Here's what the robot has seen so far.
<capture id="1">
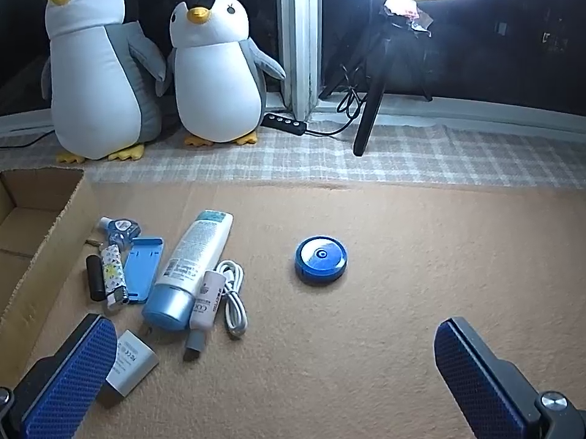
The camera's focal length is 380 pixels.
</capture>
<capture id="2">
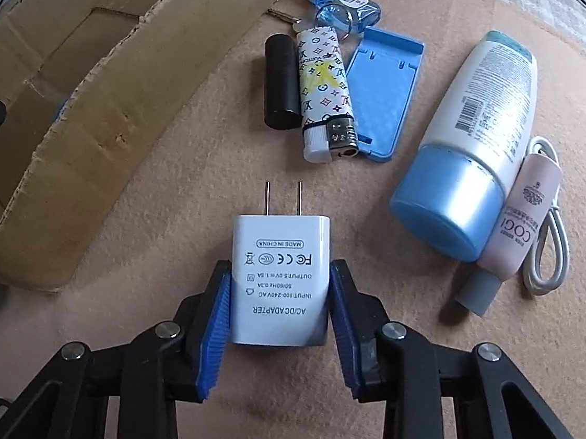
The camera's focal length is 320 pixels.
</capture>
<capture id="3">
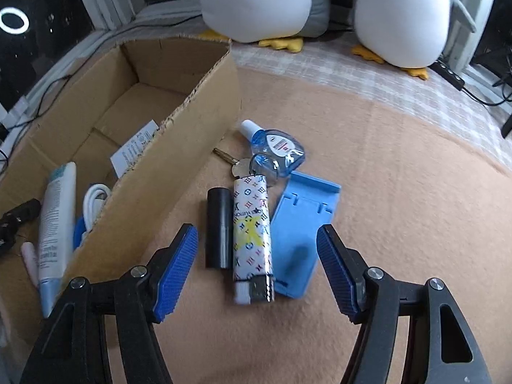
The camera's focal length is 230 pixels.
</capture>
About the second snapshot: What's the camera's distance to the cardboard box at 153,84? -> ~12.6 cm
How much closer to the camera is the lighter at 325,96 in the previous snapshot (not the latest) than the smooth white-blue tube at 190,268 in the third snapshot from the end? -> 19.8 cm
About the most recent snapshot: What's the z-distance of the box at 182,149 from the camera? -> ~12.9 cm
